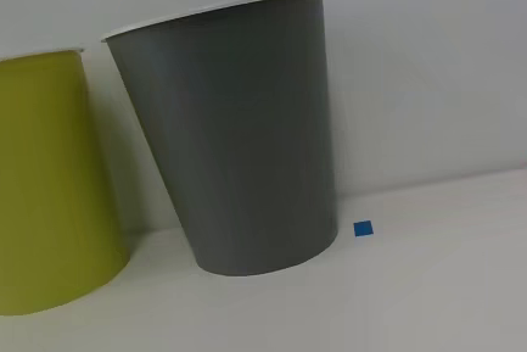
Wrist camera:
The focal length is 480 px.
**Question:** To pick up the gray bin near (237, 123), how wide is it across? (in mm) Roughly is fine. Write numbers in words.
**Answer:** one hundred sixty-four millimetres

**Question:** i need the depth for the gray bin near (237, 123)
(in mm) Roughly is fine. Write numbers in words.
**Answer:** three hundred ninety-one millimetres

